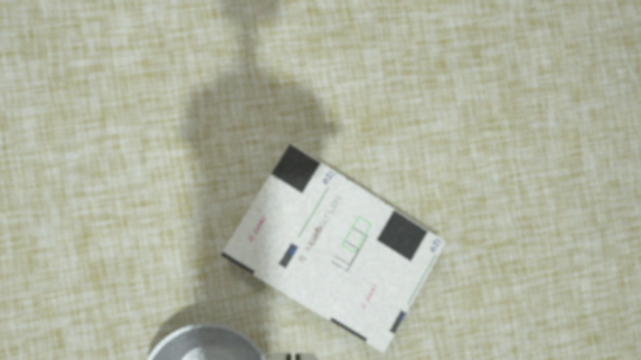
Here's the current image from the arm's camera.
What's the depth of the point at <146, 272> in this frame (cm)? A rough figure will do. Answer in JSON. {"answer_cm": 38}
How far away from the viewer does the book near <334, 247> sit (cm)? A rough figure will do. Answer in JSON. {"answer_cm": 40}
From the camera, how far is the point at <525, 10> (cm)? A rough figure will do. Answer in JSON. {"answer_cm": 49}
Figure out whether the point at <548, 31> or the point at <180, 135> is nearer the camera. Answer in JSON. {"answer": "point at <180, 135>"}
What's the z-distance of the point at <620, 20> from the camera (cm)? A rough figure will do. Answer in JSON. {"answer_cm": 51}
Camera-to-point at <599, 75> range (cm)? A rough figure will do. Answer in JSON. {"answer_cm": 50}
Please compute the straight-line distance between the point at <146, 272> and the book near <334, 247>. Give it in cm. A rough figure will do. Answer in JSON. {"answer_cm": 17}
